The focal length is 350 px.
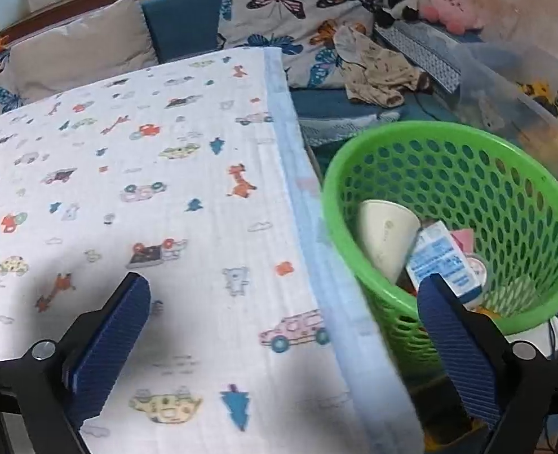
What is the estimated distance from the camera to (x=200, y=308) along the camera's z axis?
0.837 feet

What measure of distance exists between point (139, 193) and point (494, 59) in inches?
36.53

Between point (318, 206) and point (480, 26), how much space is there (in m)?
1.088

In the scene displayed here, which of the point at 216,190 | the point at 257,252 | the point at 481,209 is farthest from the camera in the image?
the point at 481,209

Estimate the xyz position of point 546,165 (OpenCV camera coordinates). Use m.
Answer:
(0.549, -0.106, 0.550)

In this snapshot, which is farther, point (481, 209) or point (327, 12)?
point (327, 12)

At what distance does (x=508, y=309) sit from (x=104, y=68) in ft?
4.425

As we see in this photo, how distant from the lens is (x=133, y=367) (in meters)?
0.223

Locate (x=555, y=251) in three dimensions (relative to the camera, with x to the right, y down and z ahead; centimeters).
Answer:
(28.1, 3.6, 27.3)

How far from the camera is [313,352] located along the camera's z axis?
22.4 cm

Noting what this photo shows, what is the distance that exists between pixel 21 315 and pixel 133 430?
0.528 feet

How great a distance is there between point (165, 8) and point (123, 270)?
1.226 m

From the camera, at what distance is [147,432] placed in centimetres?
19.0

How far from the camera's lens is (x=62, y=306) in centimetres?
25.8

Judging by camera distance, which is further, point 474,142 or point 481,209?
point 481,209

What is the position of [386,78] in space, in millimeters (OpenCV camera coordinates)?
(348, -470, 1006)

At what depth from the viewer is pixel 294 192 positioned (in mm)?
326

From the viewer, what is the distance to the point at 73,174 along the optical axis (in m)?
0.389

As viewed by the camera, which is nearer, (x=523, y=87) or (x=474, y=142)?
(x=474, y=142)

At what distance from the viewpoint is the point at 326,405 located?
198 millimetres

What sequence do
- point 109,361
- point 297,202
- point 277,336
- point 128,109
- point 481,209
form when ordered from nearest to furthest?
point 109,361, point 277,336, point 297,202, point 481,209, point 128,109

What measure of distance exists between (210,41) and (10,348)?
126.7 cm

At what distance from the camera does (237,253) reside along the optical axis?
287mm
